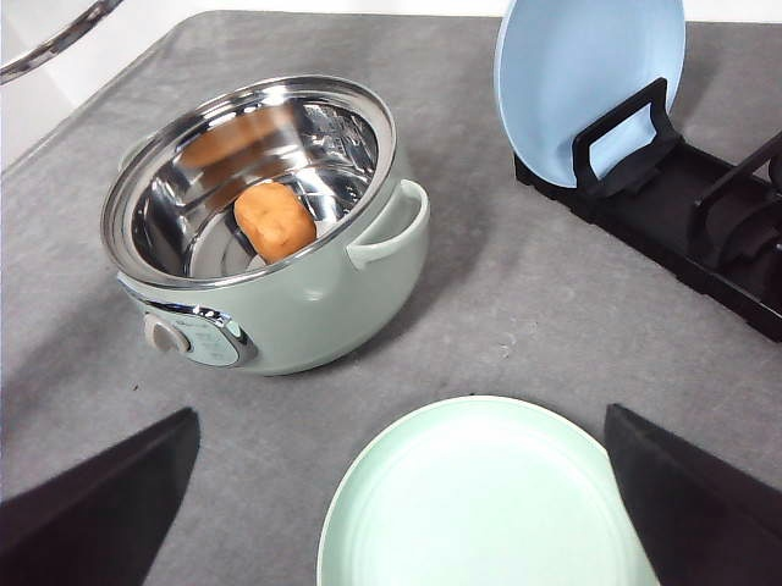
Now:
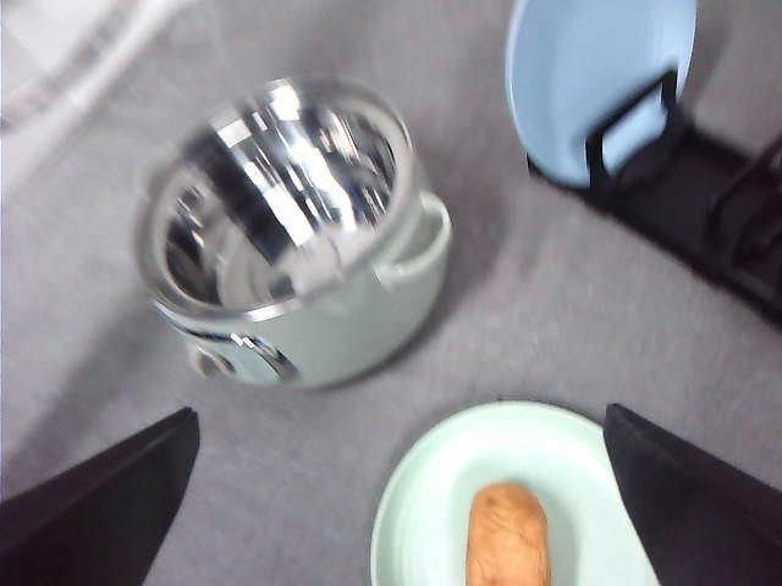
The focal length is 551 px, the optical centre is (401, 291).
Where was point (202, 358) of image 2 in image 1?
[157, 330]
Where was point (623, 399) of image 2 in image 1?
[603, 399]
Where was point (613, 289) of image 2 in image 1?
[595, 292]
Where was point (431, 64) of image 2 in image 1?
[427, 77]
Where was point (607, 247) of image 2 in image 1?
[591, 251]
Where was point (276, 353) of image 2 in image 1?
[239, 331]
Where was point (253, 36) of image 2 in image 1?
[255, 45]
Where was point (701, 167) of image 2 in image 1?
[688, 179]
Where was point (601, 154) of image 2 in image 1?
[588, 157]
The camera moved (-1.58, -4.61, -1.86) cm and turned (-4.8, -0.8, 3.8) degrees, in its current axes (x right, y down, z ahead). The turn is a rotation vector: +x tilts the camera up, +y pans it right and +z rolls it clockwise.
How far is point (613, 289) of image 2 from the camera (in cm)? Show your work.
Same point in image 1: (595, 292)
Lens distortion: small
With the camera's turn undone = (595, 292) rotated by (4.8, 0.8, -3.8) degrees = (603, 232)
Shift in y = 232 - 289 = -57 px
Pixels from centre = 232 - 291 = -59 px
Depth = (focal length * move down - pixels from centre * move ahead) / shift = (551 * (-4.61) - (-59) * (-1.86)) / (-57) = (-2540.11 - 109.74) / (-57) = -2649.85 / (-57) = 46.5 cm
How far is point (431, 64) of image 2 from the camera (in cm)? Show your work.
Same point in image 1: (427, 77)
Lens distortion: small
With the camera's turn undone = (427, 77) rotated by (4.8, 0.8, -3.8) degrees = (419, 20)
Shift in y = 20 - 64 = -44 px
Pixels from centre = 20 - 291 = -271 px
Depth = (focal length * move down - pixels from centre * move ahead) / shift = (551 * (-4.61) - (-271) * (-1.86)) / (-44) = (-2540.11 - 504.06) / (-44) = -3044.17 / (-44) = 69.2 cm
